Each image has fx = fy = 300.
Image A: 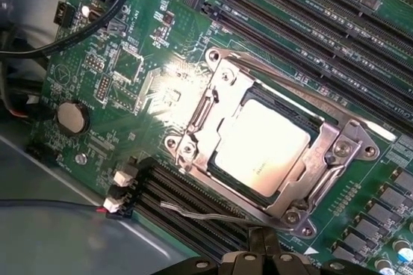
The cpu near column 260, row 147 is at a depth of 15 cm.
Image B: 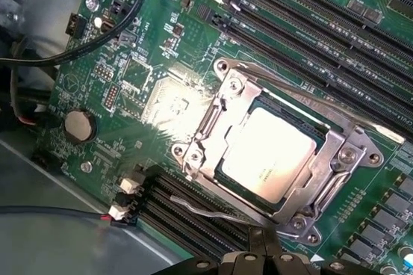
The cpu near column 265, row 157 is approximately 4 cm in width.
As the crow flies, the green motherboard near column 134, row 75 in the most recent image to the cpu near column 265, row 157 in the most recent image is 9 cm.
